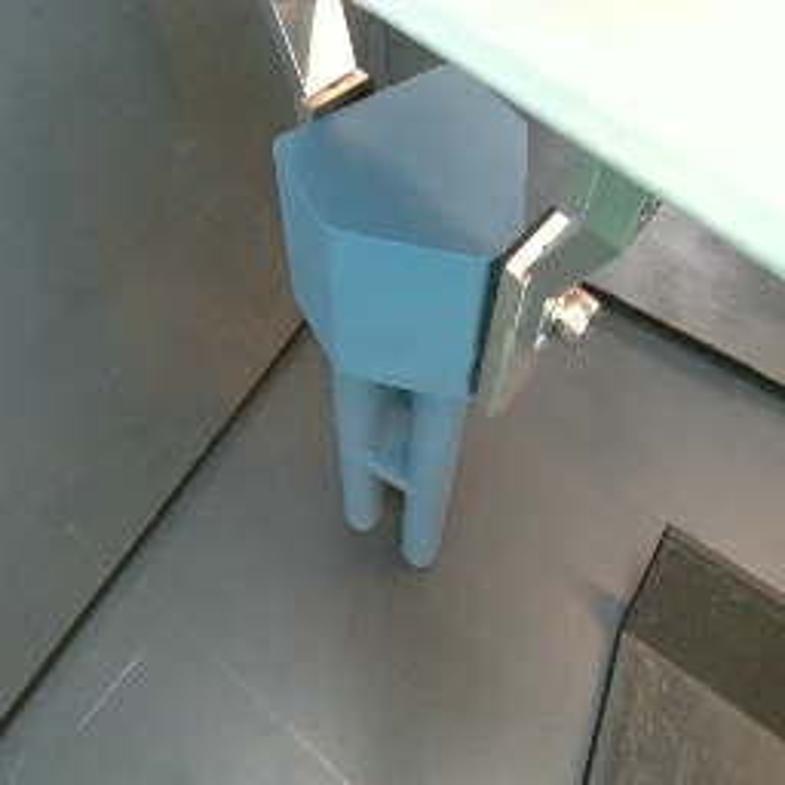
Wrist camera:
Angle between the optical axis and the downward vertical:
36°
